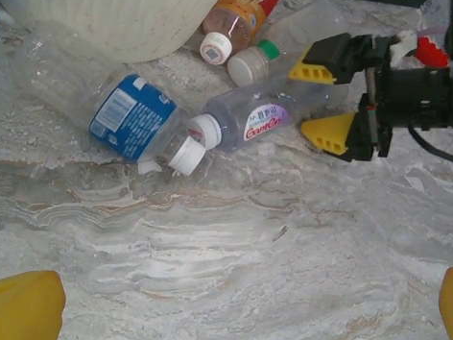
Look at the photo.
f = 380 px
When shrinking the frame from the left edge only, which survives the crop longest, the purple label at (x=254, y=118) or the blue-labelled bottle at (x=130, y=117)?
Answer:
the purple label
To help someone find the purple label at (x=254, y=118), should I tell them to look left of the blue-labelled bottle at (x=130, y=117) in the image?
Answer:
no
